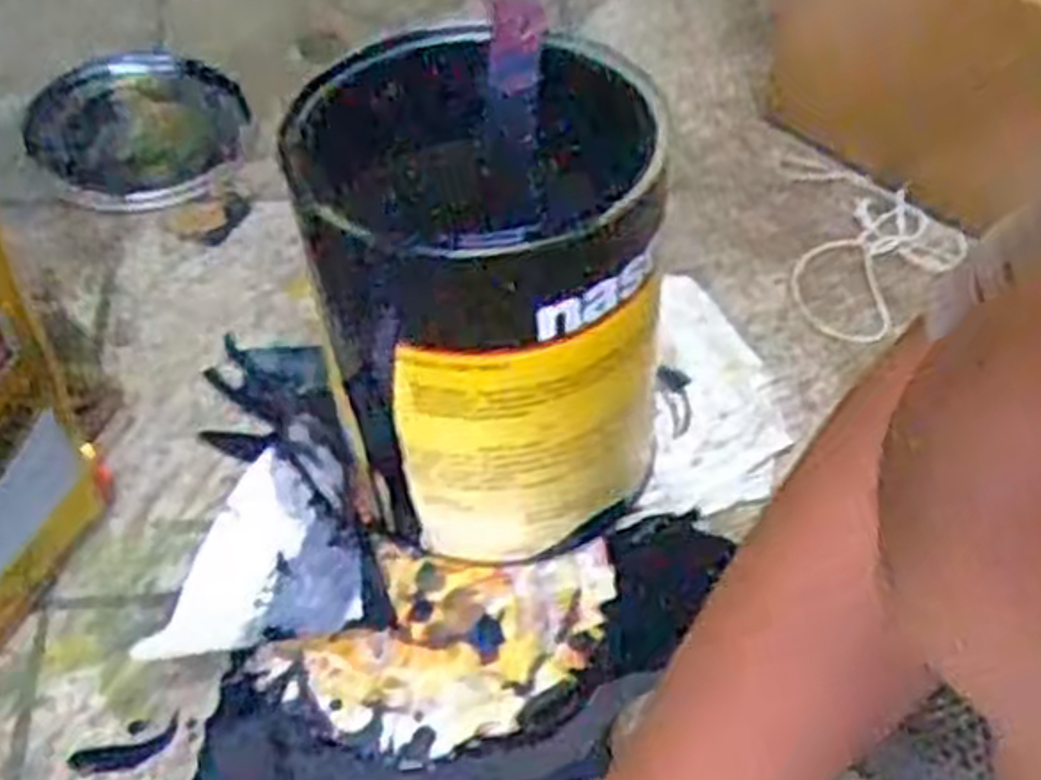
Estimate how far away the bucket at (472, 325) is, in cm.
61.8
